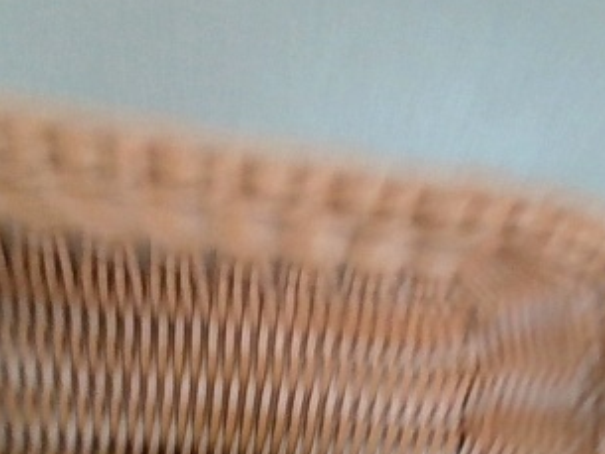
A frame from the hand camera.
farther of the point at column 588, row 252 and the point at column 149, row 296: The point at column 149, row 296.
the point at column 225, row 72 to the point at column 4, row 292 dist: 9.5 cm.
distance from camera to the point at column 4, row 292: 24.1 cm.
